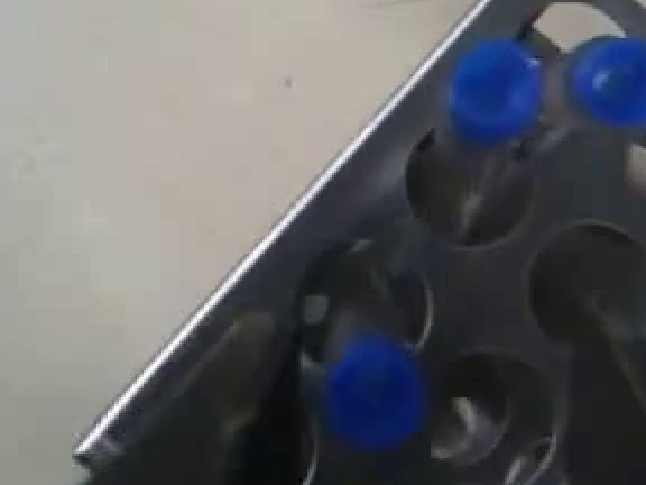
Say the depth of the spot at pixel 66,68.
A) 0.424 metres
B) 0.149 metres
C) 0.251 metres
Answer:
C
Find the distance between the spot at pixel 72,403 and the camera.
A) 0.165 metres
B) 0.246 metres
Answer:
B
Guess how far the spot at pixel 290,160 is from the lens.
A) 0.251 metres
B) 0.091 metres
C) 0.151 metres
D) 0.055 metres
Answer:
A
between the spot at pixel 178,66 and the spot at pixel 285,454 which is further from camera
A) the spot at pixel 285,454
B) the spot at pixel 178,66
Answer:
B
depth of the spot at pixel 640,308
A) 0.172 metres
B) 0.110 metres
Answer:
A
